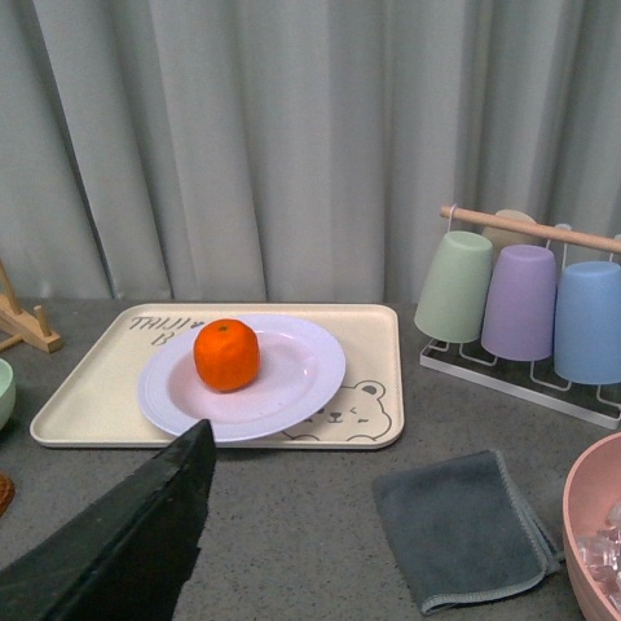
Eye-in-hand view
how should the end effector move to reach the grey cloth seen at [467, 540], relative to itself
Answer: 6.8 centimeters to the right, 29.0 centimeters down, 19.0 centimeters forward
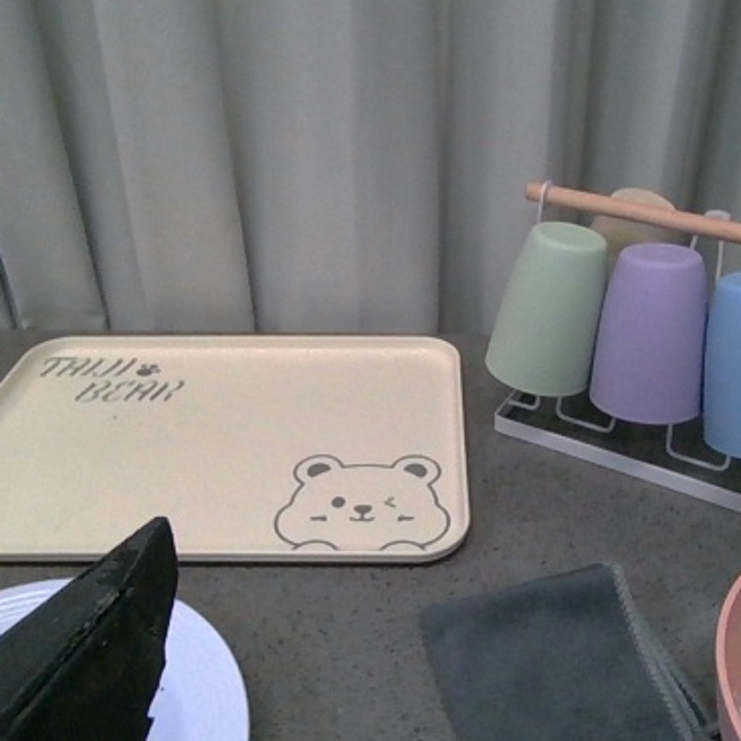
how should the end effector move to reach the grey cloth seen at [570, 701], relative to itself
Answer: 6.6 centimeters to the right, 28.9 centimeters down, 19.2 centimeters forward
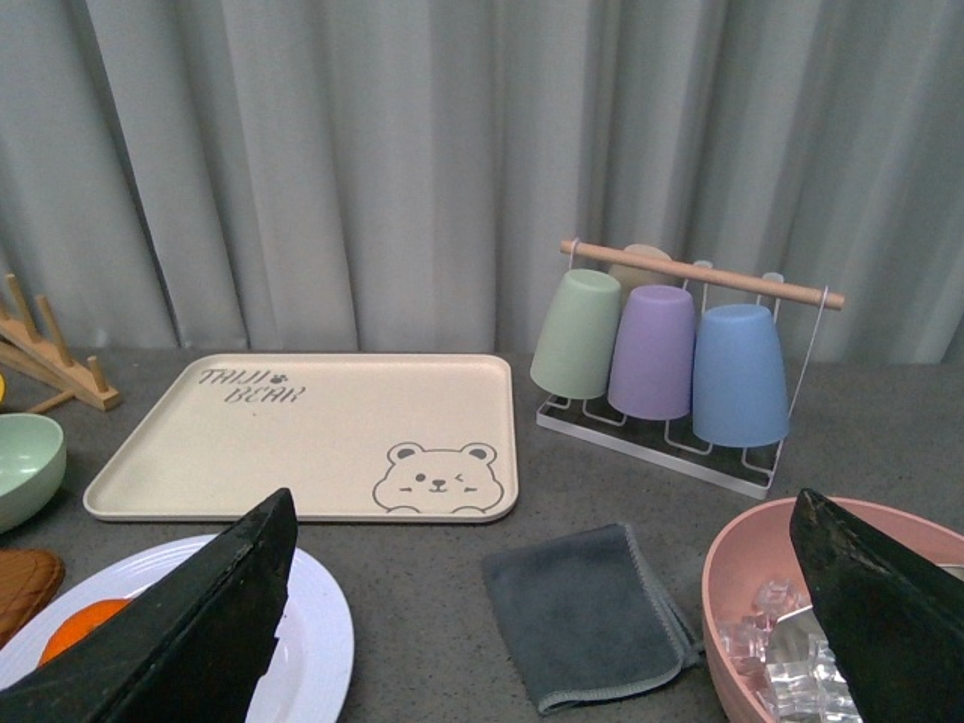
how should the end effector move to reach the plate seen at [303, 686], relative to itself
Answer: 11.7 centimeters to the left, 27.5 centimeters down, 13.9 centimeters forward
